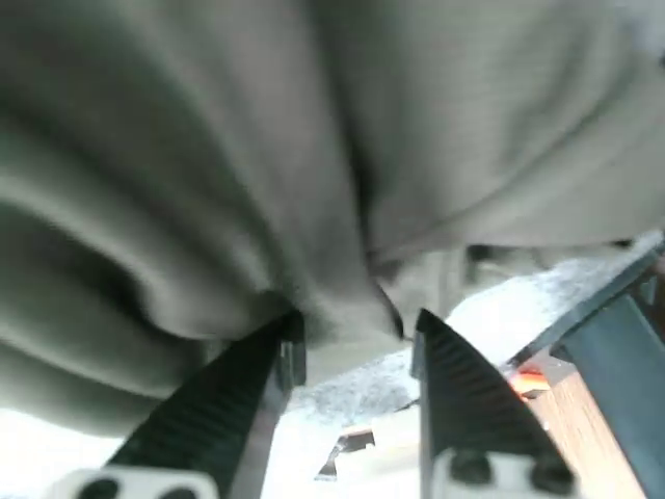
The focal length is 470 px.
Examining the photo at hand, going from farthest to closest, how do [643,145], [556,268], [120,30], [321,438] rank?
[321,438] > [556,268] > [643,145] > [120,30]

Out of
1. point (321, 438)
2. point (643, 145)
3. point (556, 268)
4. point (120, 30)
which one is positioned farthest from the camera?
point (321, 438)

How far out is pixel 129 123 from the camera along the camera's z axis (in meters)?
0.079

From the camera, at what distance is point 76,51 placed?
2.62 inches

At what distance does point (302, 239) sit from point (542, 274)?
78mm

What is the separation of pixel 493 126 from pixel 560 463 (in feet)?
0.196

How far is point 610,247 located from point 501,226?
0.132ft

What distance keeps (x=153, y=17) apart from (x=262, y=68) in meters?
0.016

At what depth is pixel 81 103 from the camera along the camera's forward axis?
0.244ft

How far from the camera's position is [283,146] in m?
0.085

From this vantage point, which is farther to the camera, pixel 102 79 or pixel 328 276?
pixel 328 276

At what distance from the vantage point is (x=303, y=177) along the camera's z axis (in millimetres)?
93

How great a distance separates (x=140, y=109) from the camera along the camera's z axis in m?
0.076

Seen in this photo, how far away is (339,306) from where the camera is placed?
13.8 centimetres

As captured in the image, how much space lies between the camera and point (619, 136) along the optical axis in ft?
0.299

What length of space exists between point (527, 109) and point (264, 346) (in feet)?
0.256

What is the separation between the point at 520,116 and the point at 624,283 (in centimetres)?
9.6

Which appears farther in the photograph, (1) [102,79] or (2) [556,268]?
(2) [556,268]

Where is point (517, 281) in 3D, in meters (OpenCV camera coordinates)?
(0.059, 0.010, 0.145)

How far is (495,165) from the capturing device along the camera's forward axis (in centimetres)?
9.8

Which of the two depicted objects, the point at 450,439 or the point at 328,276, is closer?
the point at 450,439

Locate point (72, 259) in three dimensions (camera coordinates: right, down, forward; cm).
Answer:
(-5.6, 0.3, 10.6)

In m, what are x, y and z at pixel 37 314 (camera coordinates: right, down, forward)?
(-0.063, 0.015, 0.105)
